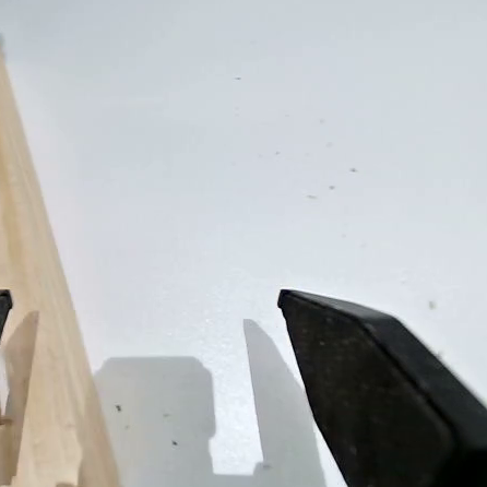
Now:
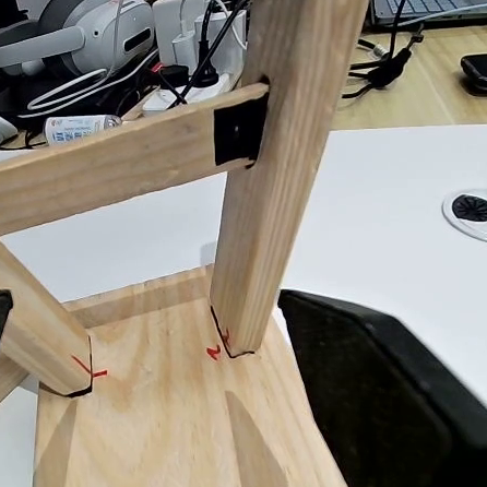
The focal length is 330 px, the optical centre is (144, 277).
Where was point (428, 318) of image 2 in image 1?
[174, 75]
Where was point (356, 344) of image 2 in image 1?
on the gripper
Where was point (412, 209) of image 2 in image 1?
out of view
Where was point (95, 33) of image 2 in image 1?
out of view
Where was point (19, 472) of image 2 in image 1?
out of view
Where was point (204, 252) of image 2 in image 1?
out of view
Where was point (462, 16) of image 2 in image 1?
out of view
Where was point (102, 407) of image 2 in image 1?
out of view
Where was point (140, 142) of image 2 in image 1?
out of view
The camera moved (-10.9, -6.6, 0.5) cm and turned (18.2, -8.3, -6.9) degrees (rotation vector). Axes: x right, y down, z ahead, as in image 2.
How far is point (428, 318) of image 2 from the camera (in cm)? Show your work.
In image 1: (174, 75)
Lens distortion: small
Corrected for the turn = (174, 75) rotated by (-18.2, 8.3, 6.9) degrees = (233, 203)
Parallax in x = 233 - 428 = -195 px
Pixels from centre = 233 - 144 = 89 px
Depth = (focal length × move right - pixels from centre × move ahead) / parallax = (330 × (-10.9) - 89 × 0.5) / (-195) = (-3597 - 44.5) / (-195) = -3641.5 / (-195) = 18.7 cm
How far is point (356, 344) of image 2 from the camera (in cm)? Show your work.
In image 1: it moves with the camera, so can't triangulate
Estimated depth ≈ 6.5 cm
